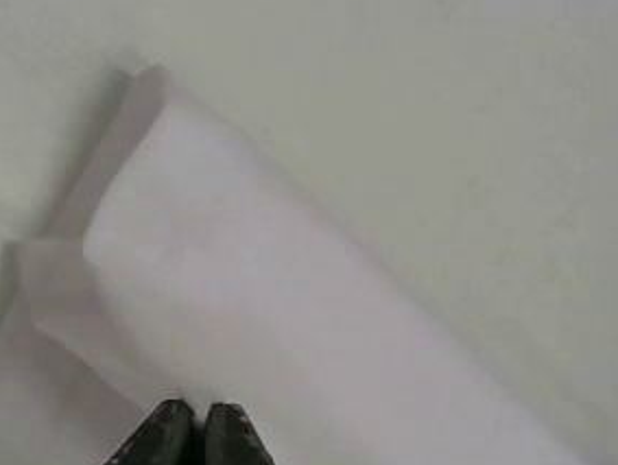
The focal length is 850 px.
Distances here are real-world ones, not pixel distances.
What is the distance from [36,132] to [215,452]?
0.144 m

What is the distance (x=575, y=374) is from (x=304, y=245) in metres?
0.241

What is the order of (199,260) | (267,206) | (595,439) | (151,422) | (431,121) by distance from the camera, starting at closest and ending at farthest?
(151,422)
(199,260)
(267,206)
(431,121)
(595,439)

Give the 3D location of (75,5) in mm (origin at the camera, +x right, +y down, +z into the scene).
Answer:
(-66, -64, 243)

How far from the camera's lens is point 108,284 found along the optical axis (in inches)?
8.97

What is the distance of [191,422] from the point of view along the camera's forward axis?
130 millimetres

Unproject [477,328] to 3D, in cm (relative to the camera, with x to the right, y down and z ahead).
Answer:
(7.5, 4.4, 39.0)

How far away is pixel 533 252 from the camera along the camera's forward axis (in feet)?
1.432

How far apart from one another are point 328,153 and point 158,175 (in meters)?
0.097

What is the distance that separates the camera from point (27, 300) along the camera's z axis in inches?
8.67

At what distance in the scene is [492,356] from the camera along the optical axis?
398 mm

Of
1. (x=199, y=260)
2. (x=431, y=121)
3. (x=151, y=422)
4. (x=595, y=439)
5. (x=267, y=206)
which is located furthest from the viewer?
(x=595, y=439)

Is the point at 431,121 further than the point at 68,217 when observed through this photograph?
Yes

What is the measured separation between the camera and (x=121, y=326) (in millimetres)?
233

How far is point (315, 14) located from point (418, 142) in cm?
7.5

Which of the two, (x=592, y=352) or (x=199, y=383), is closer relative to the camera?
(x=199, y=383)

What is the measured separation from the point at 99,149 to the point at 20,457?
0.291ft

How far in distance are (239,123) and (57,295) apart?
0.093m

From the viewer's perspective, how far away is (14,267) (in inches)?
8.60

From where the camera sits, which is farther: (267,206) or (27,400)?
(267,206)

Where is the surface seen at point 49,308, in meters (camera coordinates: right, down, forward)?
(-0.070, 0.021, 0.224)

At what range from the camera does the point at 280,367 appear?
0.887 feet

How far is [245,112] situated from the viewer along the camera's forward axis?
29.1 centimetres
